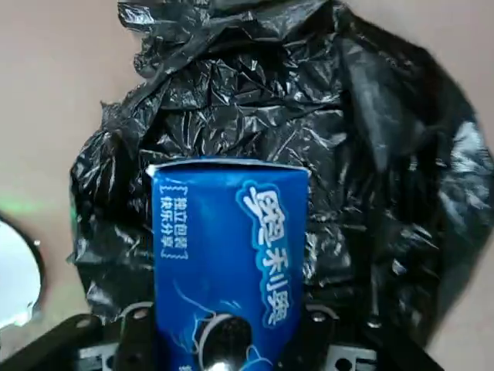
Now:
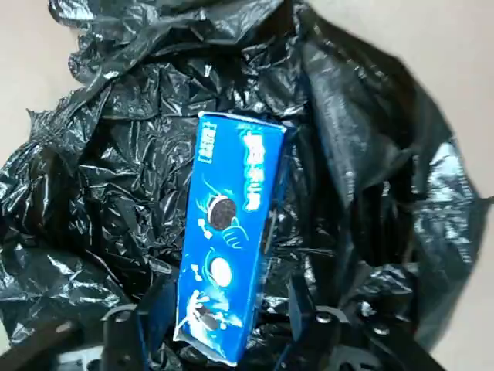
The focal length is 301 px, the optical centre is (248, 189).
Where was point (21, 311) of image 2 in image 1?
[94, 272]
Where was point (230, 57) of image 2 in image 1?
[273, 52]
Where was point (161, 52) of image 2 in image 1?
[214, 50]
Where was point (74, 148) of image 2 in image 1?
[137, 135]
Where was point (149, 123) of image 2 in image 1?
[199, 112]
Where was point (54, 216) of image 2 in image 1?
[116, 193]
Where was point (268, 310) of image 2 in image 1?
[304, 282]
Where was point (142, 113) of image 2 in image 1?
[194, 103]
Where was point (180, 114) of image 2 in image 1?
[228, 103]
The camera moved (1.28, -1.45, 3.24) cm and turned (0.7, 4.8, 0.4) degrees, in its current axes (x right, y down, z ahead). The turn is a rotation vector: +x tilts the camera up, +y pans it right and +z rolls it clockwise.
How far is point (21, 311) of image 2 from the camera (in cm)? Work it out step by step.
Match in image 1: (94, 272)
Lens distortion: small
Without the rotation = (94, 272) rotated by (-0.7, -4.8, -0.4) degrees = (61, 281)
Shift in x = 61 − 21 = 40 px
Pixels from centre = 61 − 248 = -187 px
Depth = (focal length × move right − pixels from centre × move ahead) ÷ shift = (301 × 1.28 − (-187) × 3.24) ÷ 40 = (385.28 − (-605.88)) ÷ 40 = 991.16 ÷ 40 = 24.8 cm
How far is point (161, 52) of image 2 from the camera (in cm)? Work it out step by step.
Match in image 1: (214, 50)
Lens distortion: small
Without the rotation = (214, 50) rotated by (-0.7, -4.8, -0.4) degrees = (187, 53)
Shift in x = 187 − 161 = 26 px
Pixels from centre = 187 − 248 = -61 px
Depth = (focal length × move right − pixels from centre × move ahead) ÷ shift = (301 × 1.28 − (-61) × 3.24) ÷ 26 = (385.28 − (-197.64)) ÷ 26 = 582.92 ÷ 26 = 22.4 cm
